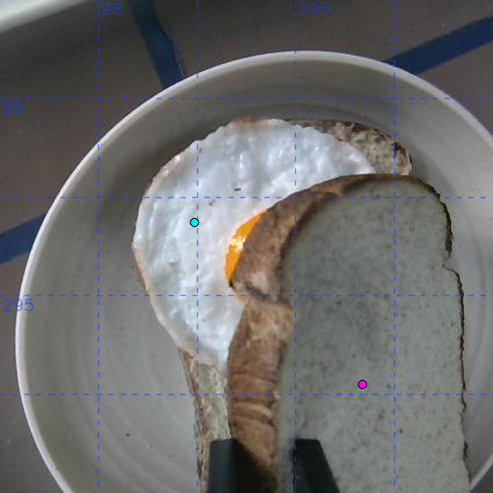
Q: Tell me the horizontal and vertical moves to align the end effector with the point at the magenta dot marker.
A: right: 2.8 cm, up: 2.7 cm
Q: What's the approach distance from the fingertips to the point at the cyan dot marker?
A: 2.4 cm
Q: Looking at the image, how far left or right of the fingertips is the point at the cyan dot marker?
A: left: 2.2 cm
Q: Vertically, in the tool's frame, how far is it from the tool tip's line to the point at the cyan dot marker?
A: up: 7.4 cm
